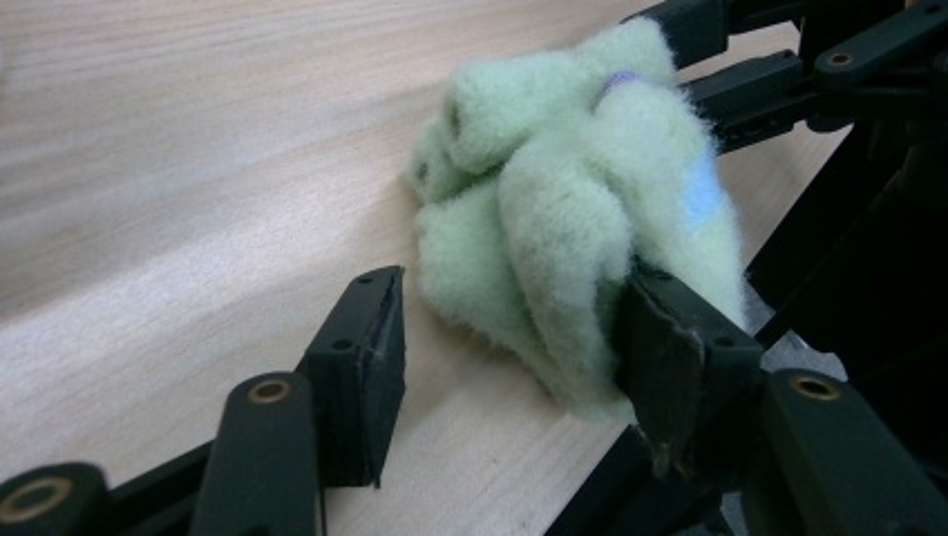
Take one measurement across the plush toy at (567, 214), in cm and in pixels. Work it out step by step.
Actual size ≈ 8.5 cm
Opposite edges: (525, 59), (624, 418)
Size in the image = √((624 − 525)² + (418 − 59)²) = 372 px
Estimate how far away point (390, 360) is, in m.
0.082
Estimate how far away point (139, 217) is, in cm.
9.6
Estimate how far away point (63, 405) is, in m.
0.081
